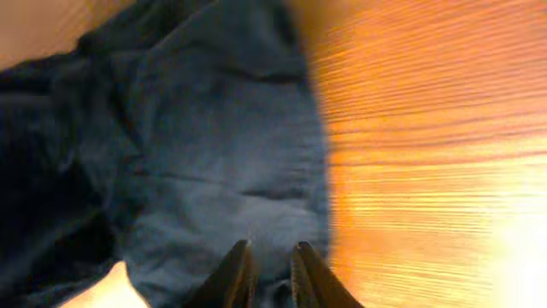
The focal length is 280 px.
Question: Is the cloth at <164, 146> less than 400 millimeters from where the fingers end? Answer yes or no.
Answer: yes

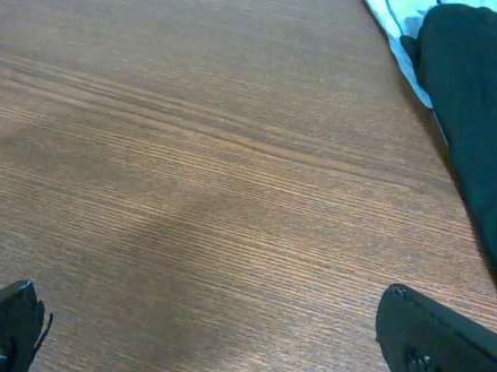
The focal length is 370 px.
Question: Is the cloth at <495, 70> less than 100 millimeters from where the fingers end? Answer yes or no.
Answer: no

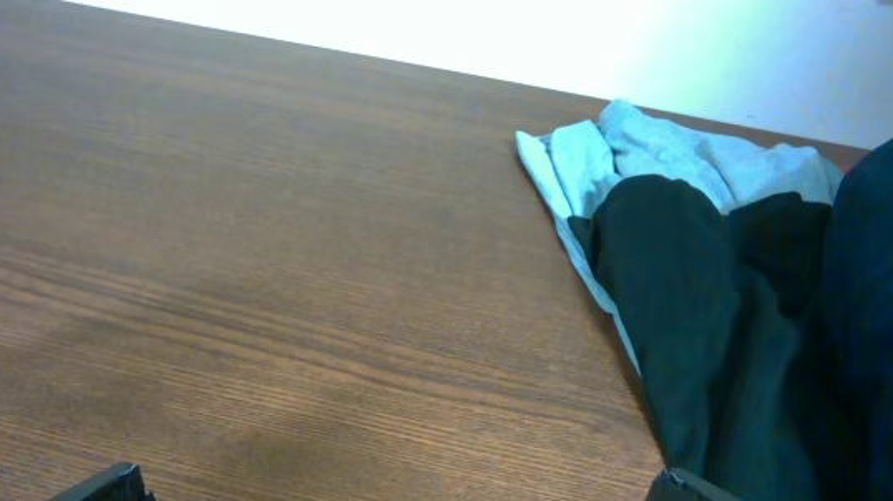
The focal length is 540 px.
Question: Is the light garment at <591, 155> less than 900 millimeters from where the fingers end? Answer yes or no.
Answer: yes

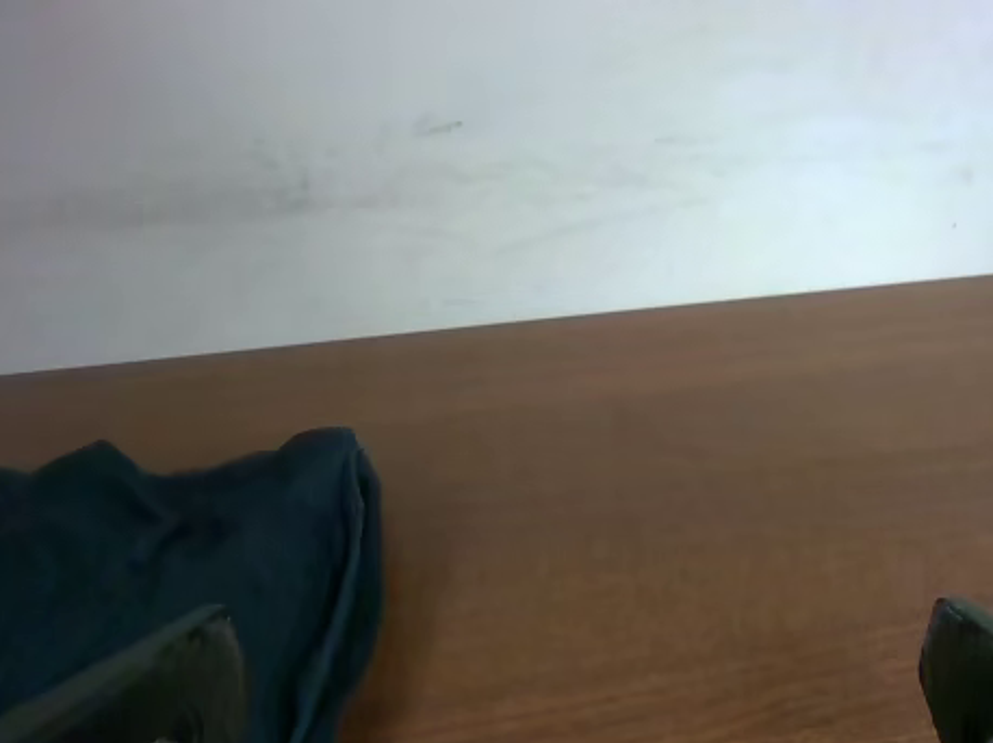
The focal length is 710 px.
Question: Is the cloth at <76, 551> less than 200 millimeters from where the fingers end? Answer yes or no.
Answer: no

